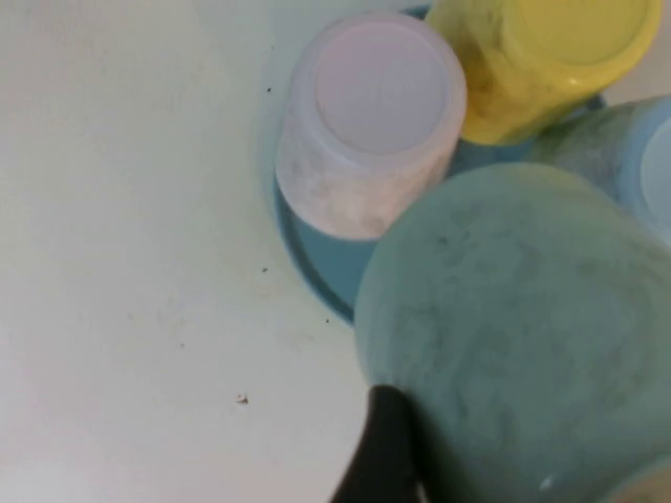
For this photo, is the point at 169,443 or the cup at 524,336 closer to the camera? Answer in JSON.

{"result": "cup at 524,336"}

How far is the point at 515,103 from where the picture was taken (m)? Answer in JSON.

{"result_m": 0.256}

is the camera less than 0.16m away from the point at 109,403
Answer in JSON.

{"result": false}

